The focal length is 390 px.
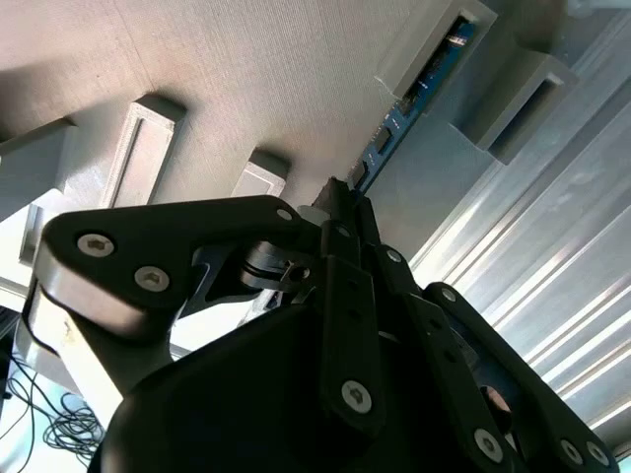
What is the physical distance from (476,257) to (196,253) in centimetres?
14.9

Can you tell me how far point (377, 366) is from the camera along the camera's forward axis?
7.6cm

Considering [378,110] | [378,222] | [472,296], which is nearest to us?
[378,110]

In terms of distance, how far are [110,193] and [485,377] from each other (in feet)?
0.50

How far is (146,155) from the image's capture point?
0.508ft

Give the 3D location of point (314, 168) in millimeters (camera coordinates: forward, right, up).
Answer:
(165, 0, 28)

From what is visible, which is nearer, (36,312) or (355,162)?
(36,312)

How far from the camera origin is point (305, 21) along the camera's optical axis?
0.14 meters

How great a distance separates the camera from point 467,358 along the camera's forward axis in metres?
0.11

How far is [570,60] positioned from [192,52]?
14.1 centimetres

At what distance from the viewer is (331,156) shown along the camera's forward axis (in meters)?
0.16

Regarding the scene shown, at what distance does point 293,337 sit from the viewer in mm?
82

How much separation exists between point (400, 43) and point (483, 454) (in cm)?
12.9

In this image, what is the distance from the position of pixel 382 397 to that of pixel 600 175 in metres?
0.16

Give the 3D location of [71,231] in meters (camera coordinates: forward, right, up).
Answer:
(0.077, -0.048, 0.000)

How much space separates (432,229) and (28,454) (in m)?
2.01

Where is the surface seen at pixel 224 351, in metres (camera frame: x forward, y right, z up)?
(0.072, -0.017, -0.022)

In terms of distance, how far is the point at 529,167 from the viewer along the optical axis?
168 millimetres

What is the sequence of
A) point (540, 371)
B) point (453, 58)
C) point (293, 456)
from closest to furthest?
point (293, 456)
point (453, 58)
point (540, 371)

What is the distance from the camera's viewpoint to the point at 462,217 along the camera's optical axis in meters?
0.18

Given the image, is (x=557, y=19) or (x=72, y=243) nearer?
(x=72, y=243)

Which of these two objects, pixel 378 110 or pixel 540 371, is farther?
pixel 540 371

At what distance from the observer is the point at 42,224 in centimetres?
19.3
